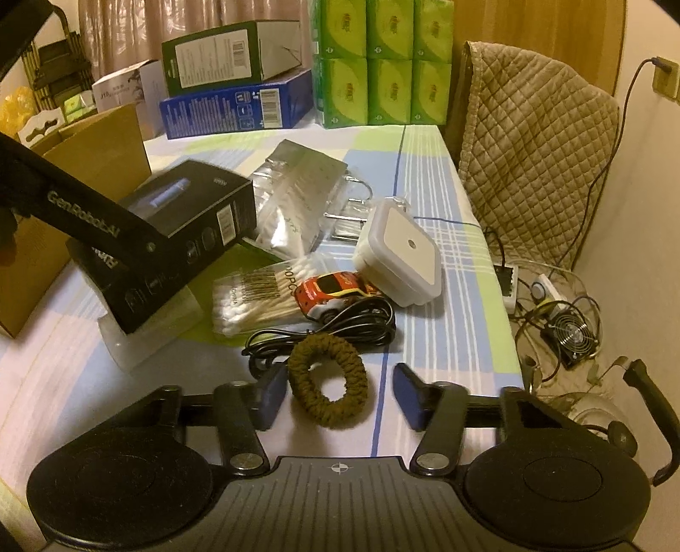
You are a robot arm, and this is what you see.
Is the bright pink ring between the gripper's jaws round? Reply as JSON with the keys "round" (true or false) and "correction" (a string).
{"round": true, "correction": "The ring is a dull olive-brown, not bright pink."}

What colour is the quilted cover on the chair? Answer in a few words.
Beige or light brown

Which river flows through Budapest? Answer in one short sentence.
The Danube flows through Budapest.

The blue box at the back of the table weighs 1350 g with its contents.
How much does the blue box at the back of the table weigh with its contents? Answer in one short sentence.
It weighs 1350 g with its contents.

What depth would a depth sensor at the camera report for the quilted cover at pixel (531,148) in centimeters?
Roughly 56.4 centimeters

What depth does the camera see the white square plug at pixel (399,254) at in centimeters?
Roughly 20.6 centimeters

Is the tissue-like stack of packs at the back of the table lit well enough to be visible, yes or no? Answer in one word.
Yes

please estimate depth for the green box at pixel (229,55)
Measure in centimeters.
Roughly 41.7 centimeters

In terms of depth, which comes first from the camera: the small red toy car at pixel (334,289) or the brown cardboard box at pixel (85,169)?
The small red toy car

